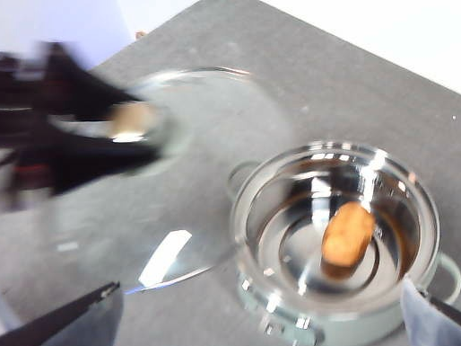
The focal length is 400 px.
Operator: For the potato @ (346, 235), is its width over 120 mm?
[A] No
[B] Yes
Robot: A
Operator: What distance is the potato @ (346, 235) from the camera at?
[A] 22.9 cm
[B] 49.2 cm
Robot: B
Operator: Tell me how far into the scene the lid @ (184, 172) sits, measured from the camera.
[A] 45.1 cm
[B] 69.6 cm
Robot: B
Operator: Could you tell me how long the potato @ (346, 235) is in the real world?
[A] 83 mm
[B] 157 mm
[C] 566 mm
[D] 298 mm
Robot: A
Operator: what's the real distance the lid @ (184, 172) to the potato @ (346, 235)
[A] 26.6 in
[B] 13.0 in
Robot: B
